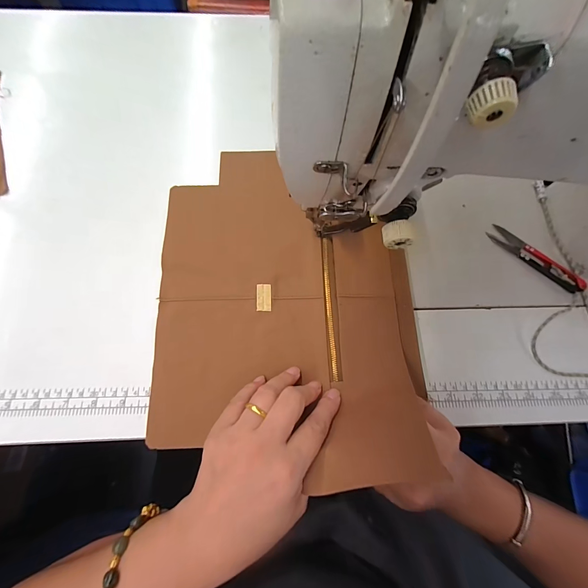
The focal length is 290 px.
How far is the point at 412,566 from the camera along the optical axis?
1.186ft

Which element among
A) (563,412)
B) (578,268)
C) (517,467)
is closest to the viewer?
(563,412)

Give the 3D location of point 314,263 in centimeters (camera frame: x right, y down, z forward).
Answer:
(2.1, -3.2, 30.6)

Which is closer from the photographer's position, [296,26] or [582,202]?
[296,26]

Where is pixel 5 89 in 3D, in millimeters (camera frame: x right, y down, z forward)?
(-352, -250, 354)

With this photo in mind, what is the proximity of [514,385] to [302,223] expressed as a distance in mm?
265

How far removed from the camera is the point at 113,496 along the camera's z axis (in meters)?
0.88

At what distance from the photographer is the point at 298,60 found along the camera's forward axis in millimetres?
112

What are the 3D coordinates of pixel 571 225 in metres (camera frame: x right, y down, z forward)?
(0.288, -0.072, 0.304)

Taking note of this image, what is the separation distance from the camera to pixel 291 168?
16.6cm

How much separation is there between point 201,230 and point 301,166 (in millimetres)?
186

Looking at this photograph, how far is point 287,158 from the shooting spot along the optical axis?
0.16m

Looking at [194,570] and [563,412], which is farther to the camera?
[563,412]

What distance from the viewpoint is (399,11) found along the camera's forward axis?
101 mm

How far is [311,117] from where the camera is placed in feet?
0.44

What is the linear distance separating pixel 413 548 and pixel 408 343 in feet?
0.96

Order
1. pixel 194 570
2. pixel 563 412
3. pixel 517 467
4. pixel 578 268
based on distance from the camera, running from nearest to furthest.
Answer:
pixel 194 570 → pixel 563 412 → pixel 578 268 → pixel 517 467

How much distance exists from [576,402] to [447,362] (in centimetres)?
12.5

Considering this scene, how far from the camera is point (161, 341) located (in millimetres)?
281

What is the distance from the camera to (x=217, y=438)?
22.0 centimetres

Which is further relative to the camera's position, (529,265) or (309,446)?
(529,265)

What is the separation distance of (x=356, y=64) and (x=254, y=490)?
0.799 feet

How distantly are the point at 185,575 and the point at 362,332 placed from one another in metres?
0.23
